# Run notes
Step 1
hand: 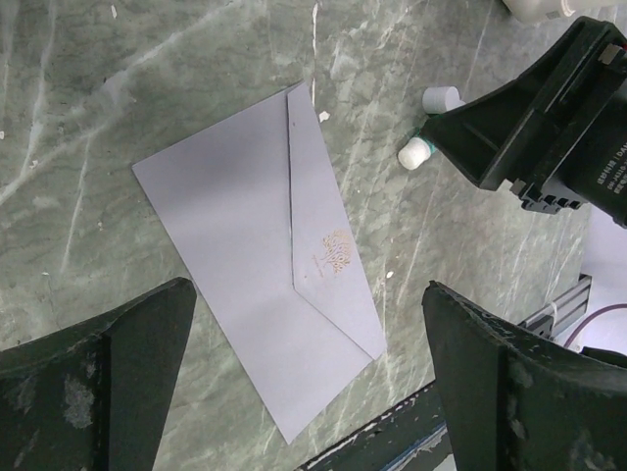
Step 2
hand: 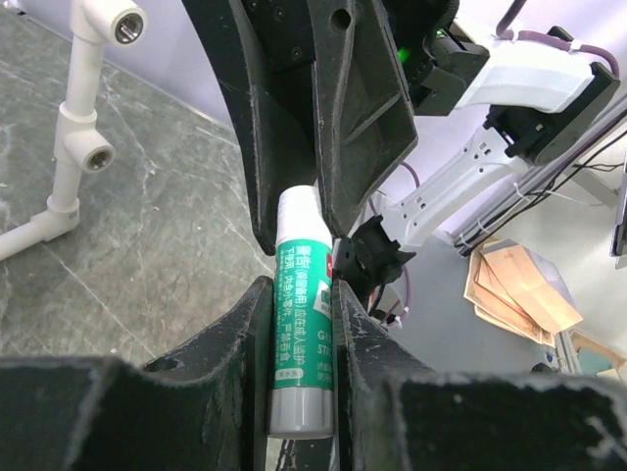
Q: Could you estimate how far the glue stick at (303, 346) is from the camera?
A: approximately 120 mm
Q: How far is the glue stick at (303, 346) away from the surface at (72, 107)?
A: approximately 408 mm
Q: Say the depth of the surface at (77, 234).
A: approximately 550 mm
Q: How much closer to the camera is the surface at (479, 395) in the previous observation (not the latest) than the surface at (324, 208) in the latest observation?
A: 51 mm
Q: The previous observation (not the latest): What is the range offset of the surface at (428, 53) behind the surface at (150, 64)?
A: approximately 126 mm
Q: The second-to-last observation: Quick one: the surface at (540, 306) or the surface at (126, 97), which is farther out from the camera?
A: the surface at (540, 306)
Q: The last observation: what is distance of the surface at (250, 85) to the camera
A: approximately 173 mm
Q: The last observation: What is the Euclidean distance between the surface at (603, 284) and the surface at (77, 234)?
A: approximately 1352 mm
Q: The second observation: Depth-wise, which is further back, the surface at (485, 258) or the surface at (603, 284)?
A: the surface at (603, 284)
